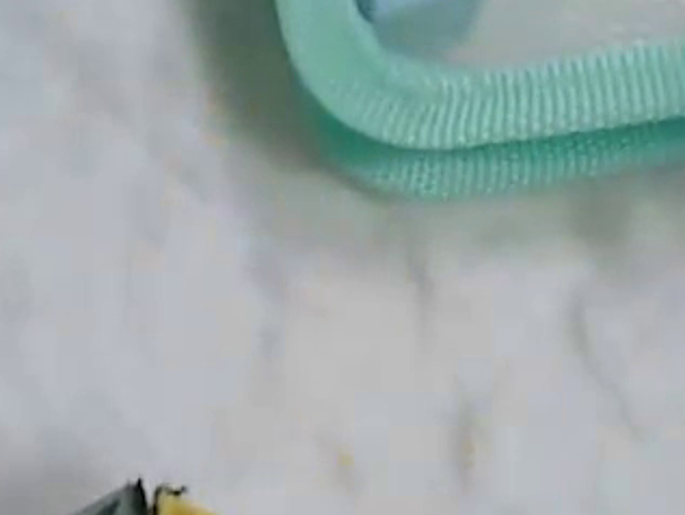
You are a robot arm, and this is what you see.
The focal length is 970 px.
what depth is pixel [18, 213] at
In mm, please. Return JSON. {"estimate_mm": 176}
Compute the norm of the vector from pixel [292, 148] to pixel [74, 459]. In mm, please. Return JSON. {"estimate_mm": 69}
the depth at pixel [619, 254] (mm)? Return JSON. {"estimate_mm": 181}
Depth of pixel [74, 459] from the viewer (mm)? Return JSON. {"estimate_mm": 164}
